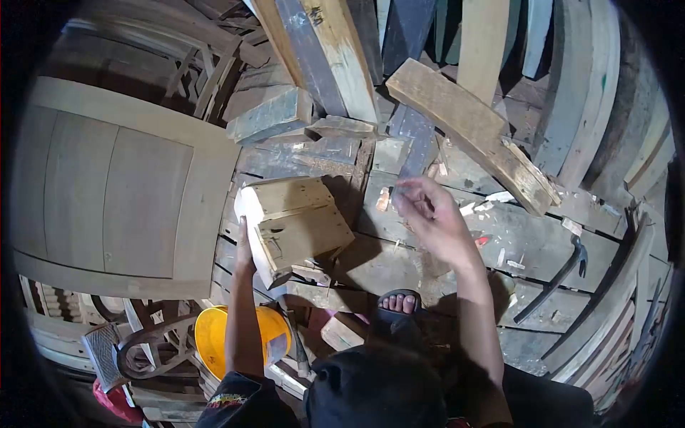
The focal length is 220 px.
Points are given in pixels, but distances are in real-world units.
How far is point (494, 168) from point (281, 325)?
790 millimetres

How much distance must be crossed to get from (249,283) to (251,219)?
16.0 centimetres

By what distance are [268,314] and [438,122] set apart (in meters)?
0.77

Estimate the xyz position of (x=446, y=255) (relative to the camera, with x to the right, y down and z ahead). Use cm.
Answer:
(12.3, 5.4, 25.0)

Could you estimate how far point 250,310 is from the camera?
426 mm

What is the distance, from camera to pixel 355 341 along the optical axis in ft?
1.84

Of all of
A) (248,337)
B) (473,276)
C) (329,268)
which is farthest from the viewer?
(329,268)

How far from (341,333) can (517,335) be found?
21.15 inches

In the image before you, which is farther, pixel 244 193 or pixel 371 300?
pixel 371 300

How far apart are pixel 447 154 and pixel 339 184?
1.073 ft

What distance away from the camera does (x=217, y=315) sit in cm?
59.9

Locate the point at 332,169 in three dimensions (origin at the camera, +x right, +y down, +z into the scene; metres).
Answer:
(-0.047, -0.130, 0.662)

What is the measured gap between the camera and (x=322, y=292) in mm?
642

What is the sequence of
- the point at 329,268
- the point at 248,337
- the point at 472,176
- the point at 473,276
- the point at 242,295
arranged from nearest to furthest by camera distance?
the point at 473,276
the point at 248,337
the point at 242,295
the point at 472,176
the point at 329,268

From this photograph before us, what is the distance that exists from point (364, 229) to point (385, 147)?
0.24 meters

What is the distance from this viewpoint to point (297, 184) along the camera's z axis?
21.35 inches

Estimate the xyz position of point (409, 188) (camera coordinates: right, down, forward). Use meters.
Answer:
(0.094, -0.036, 0.326)

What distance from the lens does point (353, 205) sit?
639 mm

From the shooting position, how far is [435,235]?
0.26 meters

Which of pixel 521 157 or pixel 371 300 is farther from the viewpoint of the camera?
pixel 371 300

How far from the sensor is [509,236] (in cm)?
46.4

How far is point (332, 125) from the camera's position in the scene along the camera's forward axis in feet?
1.93
